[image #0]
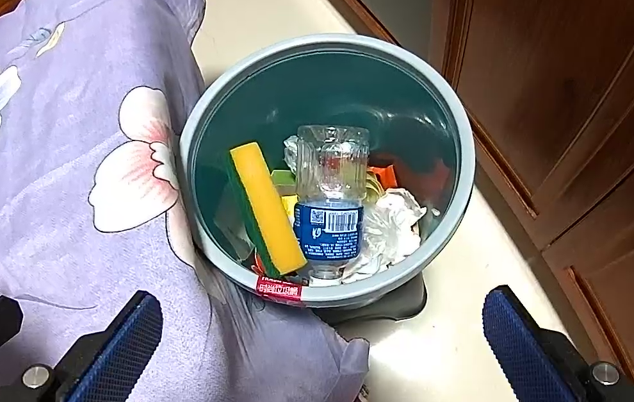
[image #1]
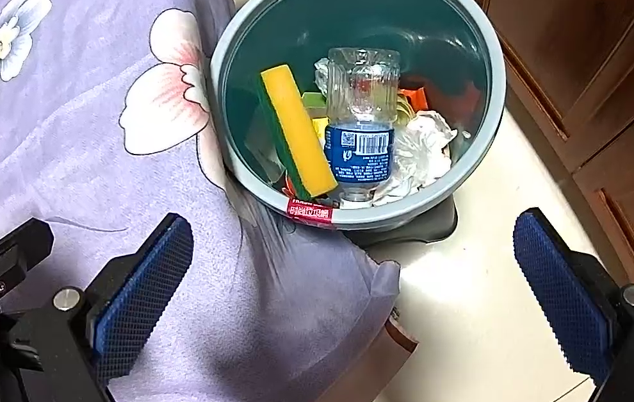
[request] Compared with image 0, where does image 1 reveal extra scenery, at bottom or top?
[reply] Bottom
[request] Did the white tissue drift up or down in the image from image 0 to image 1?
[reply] Up
